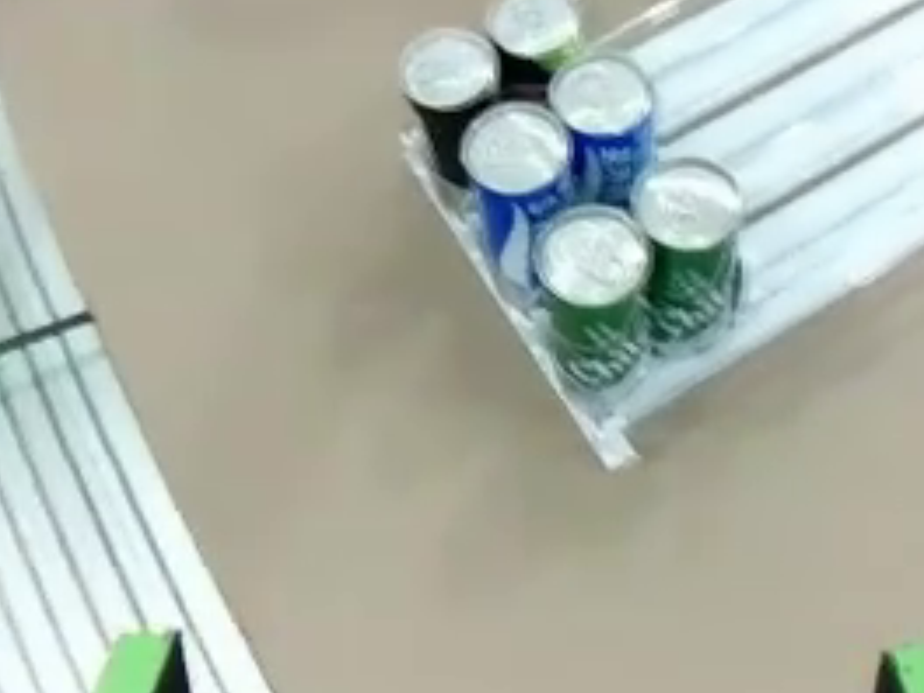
**Question:** How wide must the gripper open to fit around the green can at (593, 260)?
[A] 0.074 meters
[B] 0.045 meters
**Answer:** [B]

**Question:** the depth at the green can at (593, 260)?
[A] 0.576 meters
[B] 1.253 meters
**Answer:** [A]

**Question:** the depth at the blue beverage can at (607, 110)?
[A] 0.612 meters
[B] 0.984 meters
[C] 1.581 meters
**Answer:** [A]

